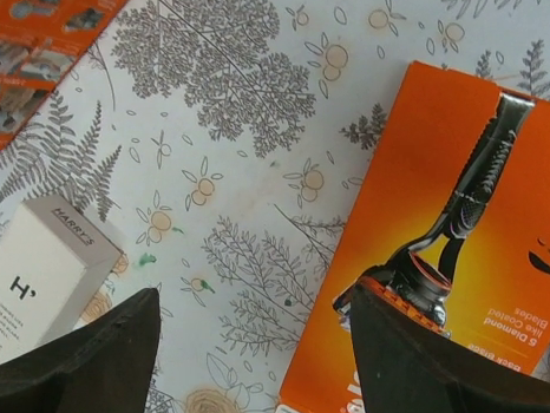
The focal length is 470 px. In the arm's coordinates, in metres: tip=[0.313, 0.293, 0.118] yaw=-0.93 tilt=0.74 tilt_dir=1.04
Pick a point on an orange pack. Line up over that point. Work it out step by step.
Orange pack: at (496, 200)
Where the gripper would land: (321, 239)
Gap right in the picture ≈ 0.078 m
Gap up in the picture ≈ 0.026 m
Picture right, in the arm's axes = (cos(yaw), sin(yaw)) = (cos(-0.93), sin(-0.93)) = (0.598, -0.802)
Picture up, in the arm's axes = (-sin(yaw), cos(yaw)) = (0.802, 0.598)
Move = gap right · picture right + gap up · picture up = 0.078 · (0.598, -0.802) + 0.026 · (0.802, 0.598) = (0.067, -0.047) m
New position = tip + move = (0.313, 0.293) + (0.067, -0.047) = (0.380, 0.246) m
Distance to move = √(0.067² + (-0.047)²) = 0.082 m
Lined up before moving (within 0.02 m)? 0.082 ≥ 0.02, so no
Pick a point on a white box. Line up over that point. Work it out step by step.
White box: at (52, 259)
Where the gripper would land: (321, 239)
Gap right in the picture ≈ -0.146 m
Gap up in the picture ≈ -0.015 m
Picture right, in the arm's axes = (cos(yaw), sin(yaw)) = (cos(-0.93), sin(-0.93)) = (0.598, -0.802)
Picture up, in the arm's axes = (-sin(yaw), cos(yaw)) = (0.802, 0.598)
Move = gap right · picture right + gap up · picture up = -0.146 · (0.598, -0.802) + (-0.015) · (0.802, 0.598) = (-0.099, 0.108) m
New position = tip + move = (0.313, 0.293) + (-0.099, 0.108) = (0.214, 0.401) m
Distance to move = √((-0.099)² + 0.108²) = 0.147 m
Lined up before moving (within 0.02 m)? 0.147 ≥ 0.02, so no
